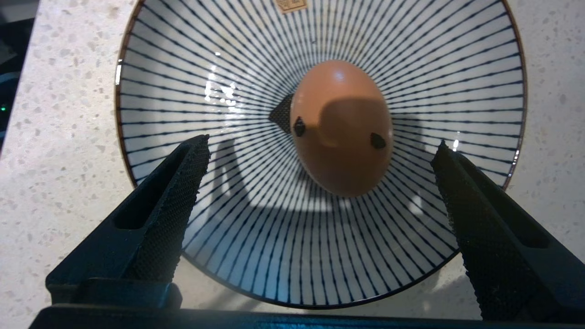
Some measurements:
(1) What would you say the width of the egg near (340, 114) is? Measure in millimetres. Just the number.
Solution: 40
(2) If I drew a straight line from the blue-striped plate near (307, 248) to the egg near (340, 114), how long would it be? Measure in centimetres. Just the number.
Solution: 7.7
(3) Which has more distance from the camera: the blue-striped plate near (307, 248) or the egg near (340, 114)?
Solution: blue-striped plate
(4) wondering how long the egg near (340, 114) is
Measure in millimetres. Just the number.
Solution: 58
